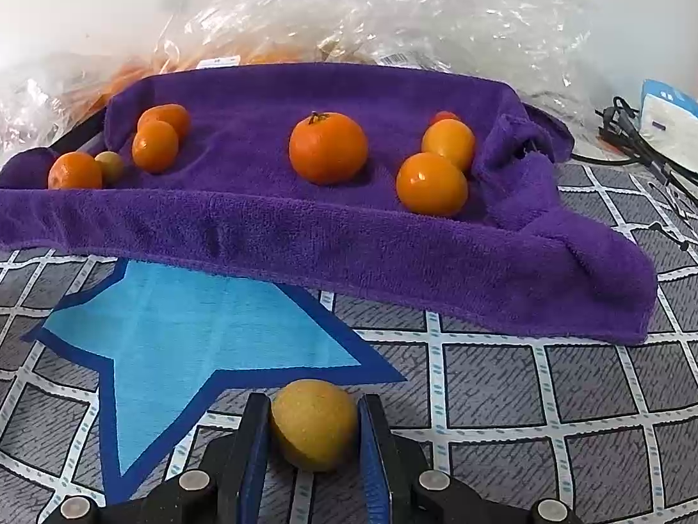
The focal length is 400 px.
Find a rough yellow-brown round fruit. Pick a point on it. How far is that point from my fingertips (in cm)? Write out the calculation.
Where the fingertips would meet: at (316, 414), depth ≈ 12.9 cm
Rough yellow-brown round fruit: at (314, 417), depth ≈ 10.4 cm
Ahead = object depth − fingertip depth = 10.4 − 12.9 = -2.5 cm
Right of the fingertips ≈ -0.1 cm
Down from the fingertips ≈ -0.6 cm
Total distance = √(ahead² + right² + down²) = √((-2.5)² + (-0.1)² + (-0.6)²) = 2.6 cm
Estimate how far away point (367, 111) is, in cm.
27.2
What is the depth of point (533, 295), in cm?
13.1
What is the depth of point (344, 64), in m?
0.272
